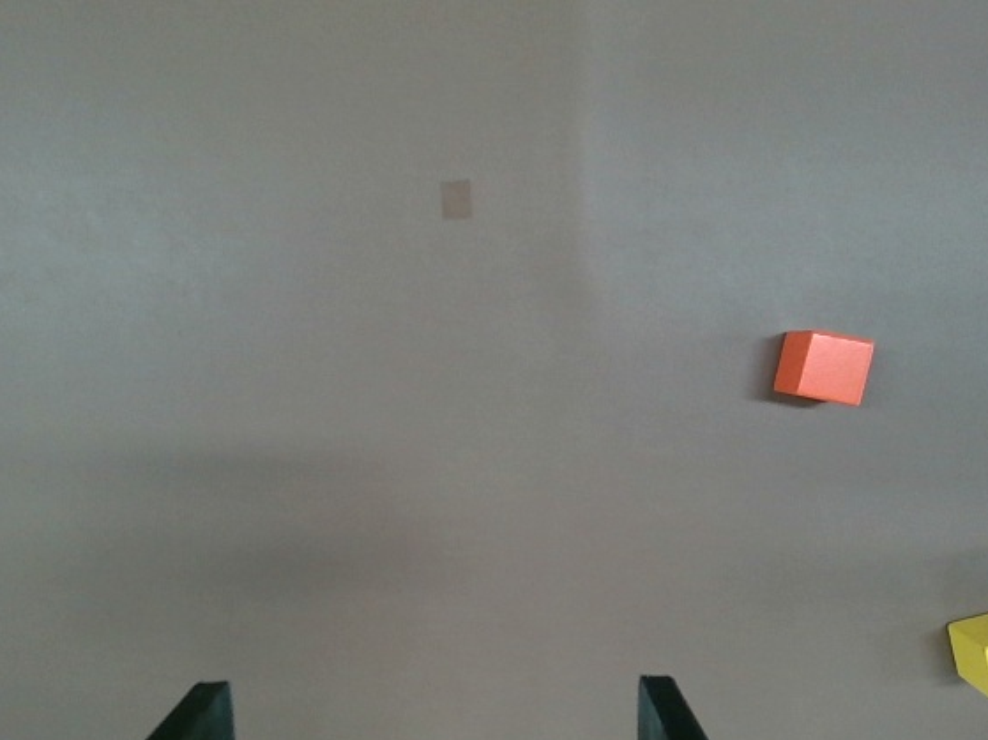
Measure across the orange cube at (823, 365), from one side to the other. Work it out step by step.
Physical size ~ 5.1 cm
Edge pixels: (817, 399), (830, 332)
Size in pixels = sqrt((830 - 817)**2 + (399 - 332)**2) = 68 px
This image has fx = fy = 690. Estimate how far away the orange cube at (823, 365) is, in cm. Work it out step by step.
Depth = focal length * physical size / size in pixels = 690 * 5.1 / 68 = 51.7 cm
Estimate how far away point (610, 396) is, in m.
0.558
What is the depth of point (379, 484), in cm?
57.2
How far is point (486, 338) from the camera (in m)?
0.554
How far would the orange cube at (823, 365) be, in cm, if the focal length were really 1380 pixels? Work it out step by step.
Depth = focal length * physical size / size in pixels = 1380 * 5.1 / 68 = 103.5 cm
